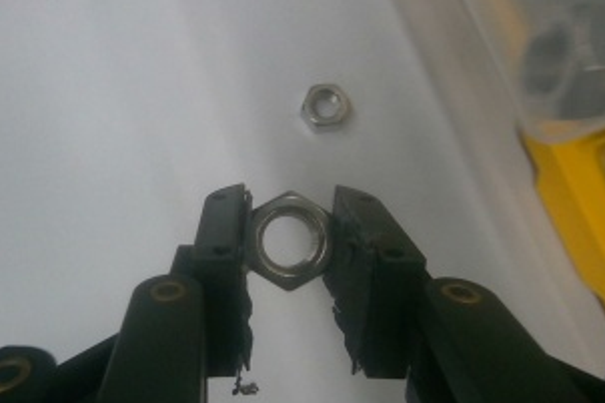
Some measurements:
What's the grasp width for the small metal hex nut at column 327, row 97 (cm)?
Answer: 2 cm
What distance separates the small metal hex nut at column 327, row 97 from the camera (cm)?
Answer: 22 cm
